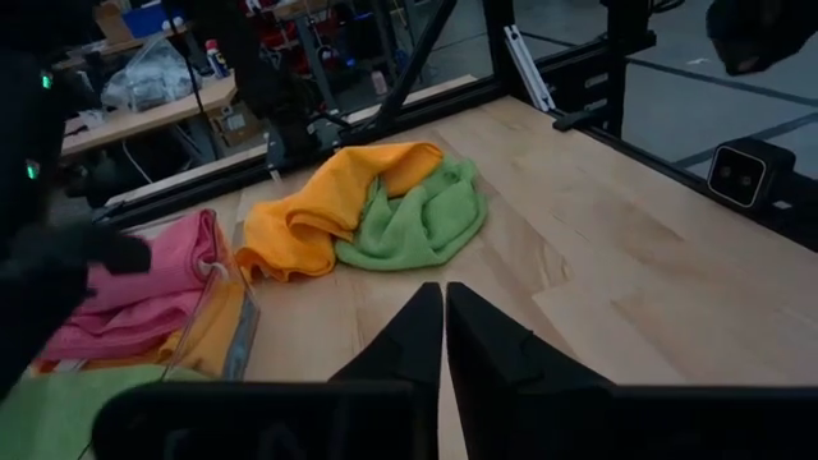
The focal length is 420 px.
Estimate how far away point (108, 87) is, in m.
2.040
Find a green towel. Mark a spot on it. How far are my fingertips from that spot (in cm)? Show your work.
Where the fingertips would meet: at (450, 306), depth ≈ 11.0 cm
Green towel: at (418, 228), depth ≈ 39.5 cm
Forward = object depth - fingertip depth = 39.5 - 11.0 = 28.5 cm
Right of the fingertips ≈ -0.4 cm
Down from the fingertips ≈ -2.4 cm
Total distance = √(forward² + right² + down²) = √(28.5² + (-0.4)² + (-2.4)²) = 28.6 cm
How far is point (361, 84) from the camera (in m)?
3.301
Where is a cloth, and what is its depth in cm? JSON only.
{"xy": [294, 224], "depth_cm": 42.3}
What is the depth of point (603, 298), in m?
0.318
